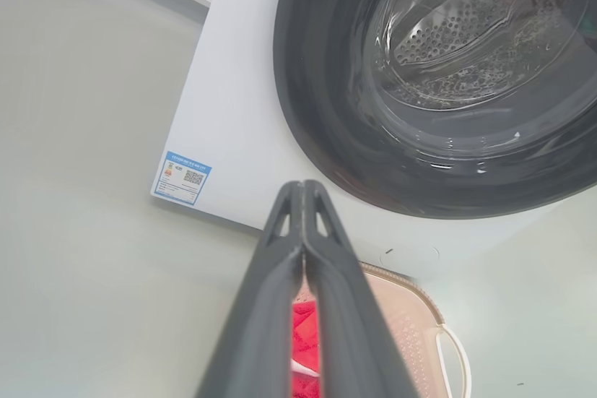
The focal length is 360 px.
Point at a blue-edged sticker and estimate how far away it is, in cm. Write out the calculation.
Pixel: (182, 177)
Edges: (159, 172), (202, 188)
Size in the image = √((202 − 159)² + (188 − 172)²) = 46 px
Physical size ≈ 6.9 cm
Depth = focal length × physical size ÷ size in the image = 360 × 6.9 ÷ 46 = 54.0 cm
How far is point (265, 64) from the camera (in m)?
0.415
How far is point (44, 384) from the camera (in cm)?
38.8
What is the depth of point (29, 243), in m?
0.476
